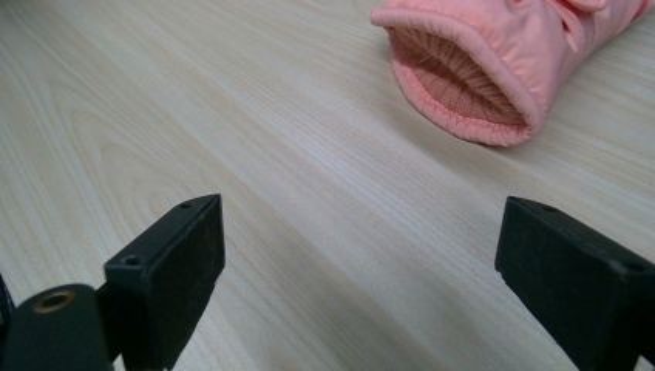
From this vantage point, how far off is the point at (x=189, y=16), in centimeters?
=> 23.8
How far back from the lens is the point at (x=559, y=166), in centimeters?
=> 14.3
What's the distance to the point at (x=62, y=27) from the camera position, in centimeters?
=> 25.6
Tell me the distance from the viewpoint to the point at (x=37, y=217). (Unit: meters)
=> 0.167
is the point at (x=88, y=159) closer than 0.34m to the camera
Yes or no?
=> Yes
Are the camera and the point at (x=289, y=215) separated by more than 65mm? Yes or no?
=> Yes
